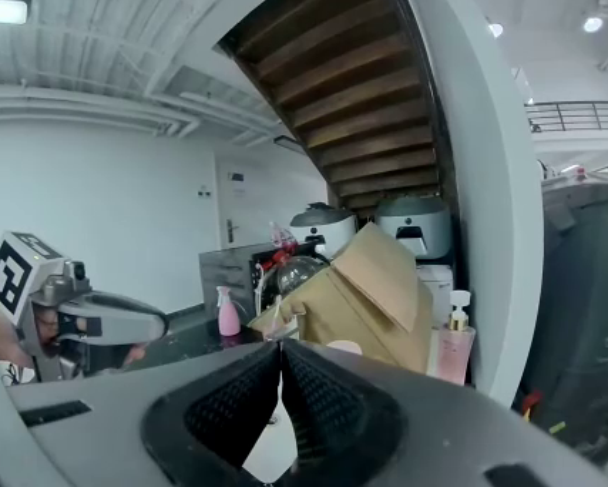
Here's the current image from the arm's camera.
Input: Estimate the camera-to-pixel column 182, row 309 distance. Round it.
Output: About 2.3 m from the camera.
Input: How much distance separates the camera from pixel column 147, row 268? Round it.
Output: Depth: 2.0 m.
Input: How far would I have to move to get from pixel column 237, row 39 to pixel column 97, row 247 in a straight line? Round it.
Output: Around 2.3 m, point to point.
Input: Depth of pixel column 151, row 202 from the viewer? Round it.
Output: Around 2.0 m.
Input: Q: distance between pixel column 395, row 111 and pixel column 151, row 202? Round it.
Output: I'd say 2.6 m.
